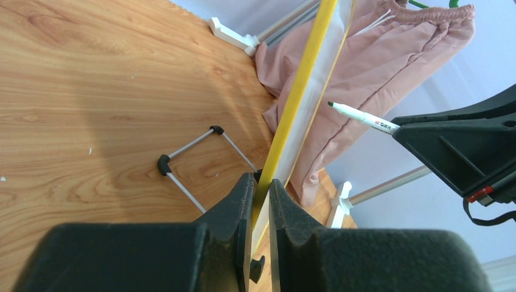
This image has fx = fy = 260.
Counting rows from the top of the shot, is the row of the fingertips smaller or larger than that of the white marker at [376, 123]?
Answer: larger
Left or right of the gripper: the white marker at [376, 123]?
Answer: right
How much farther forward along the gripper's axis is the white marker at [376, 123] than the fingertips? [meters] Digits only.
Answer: 0.078
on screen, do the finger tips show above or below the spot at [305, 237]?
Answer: above
